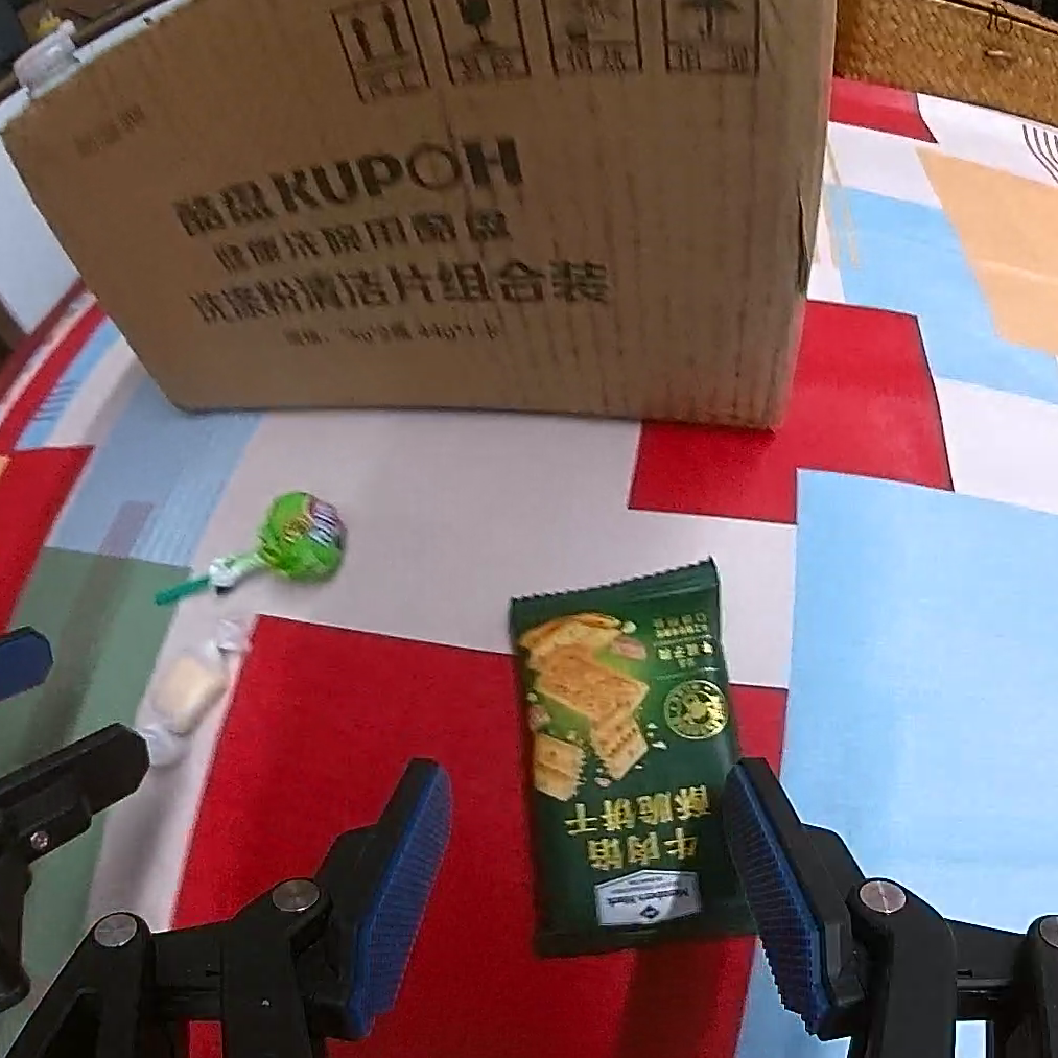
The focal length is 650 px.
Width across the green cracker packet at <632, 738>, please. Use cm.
Maybe 4.6 centimetres.

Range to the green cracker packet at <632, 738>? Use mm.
139 millimetres or so.

